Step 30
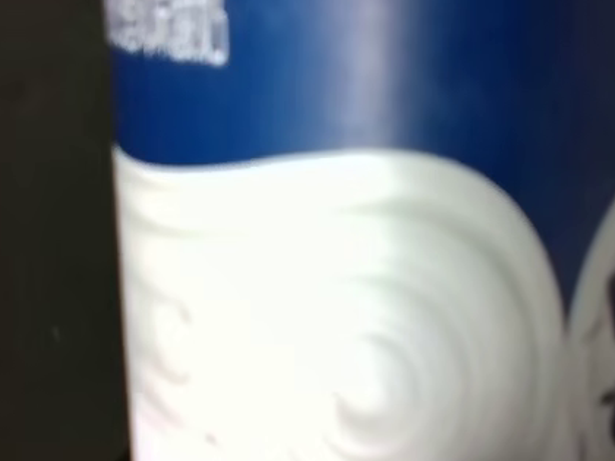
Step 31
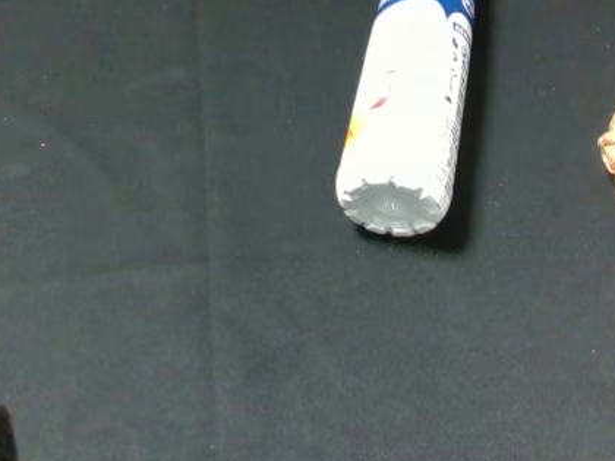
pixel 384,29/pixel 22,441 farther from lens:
pixel 384,29
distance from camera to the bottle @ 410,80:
392 mm
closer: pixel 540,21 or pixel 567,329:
pixel 567,329
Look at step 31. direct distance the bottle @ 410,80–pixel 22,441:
220 mm
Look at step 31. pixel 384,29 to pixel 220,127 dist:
94 mm
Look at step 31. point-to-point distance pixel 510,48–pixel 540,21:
27 mm
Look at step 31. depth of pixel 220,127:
442 mm
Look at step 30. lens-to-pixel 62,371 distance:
179 mm
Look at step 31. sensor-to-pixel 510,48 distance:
465 mm
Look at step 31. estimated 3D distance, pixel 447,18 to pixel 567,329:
153 mm
